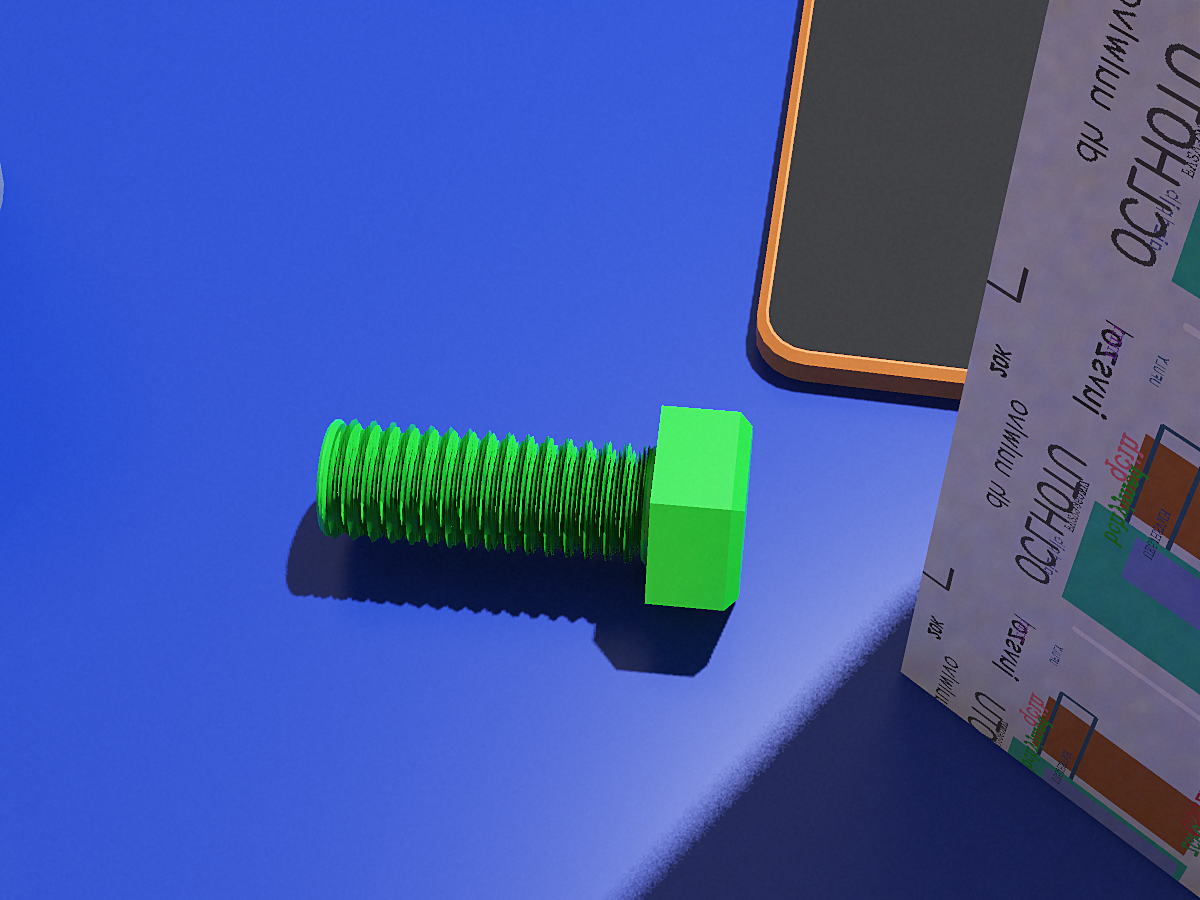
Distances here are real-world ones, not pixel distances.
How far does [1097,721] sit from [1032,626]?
0.71 inches

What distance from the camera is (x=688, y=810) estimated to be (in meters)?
0.312

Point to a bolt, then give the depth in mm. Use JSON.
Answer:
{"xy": [556, 496], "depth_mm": 320}

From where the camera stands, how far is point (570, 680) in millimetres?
325

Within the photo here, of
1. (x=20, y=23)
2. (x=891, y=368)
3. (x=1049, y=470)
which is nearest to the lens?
(x=1049, y=470)

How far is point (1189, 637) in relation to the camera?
10.10 inches

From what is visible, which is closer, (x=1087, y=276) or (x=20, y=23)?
(x=1087, y=276)

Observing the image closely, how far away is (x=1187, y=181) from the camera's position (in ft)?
0.662

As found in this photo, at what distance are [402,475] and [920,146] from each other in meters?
0.122

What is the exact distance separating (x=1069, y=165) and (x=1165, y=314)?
20 millimetres

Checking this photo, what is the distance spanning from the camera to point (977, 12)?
0.391 m

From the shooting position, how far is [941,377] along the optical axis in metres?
0.347

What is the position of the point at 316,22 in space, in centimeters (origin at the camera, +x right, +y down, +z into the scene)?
(-5.7, -8.6, 40.6)

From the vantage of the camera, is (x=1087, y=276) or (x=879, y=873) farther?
(x=879, y=873)

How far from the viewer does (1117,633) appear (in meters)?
0.268

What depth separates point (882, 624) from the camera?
12.95 inches

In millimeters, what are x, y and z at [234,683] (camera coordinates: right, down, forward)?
(-59, 38, 326)
